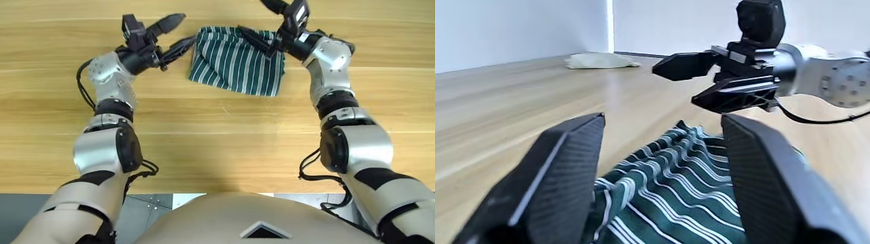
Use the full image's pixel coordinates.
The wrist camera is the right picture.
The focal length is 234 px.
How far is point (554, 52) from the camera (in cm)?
85.5
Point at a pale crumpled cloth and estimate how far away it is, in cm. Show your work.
Pixel: (601, 61)
Opposite edges: (565, 61), (631, 59)
Size in pixels = √((631 - 565)² + (61 - 59)²) = 66 px
Real size ≈ 20.8 cm
Distance = focal length · real size / size in pixels = 234 · 20.8 / 66 = 73.7 cm
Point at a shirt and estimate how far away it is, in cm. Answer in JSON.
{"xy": [675, 185], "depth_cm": 22.1}
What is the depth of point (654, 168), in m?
0.236
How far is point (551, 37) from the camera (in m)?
0.834
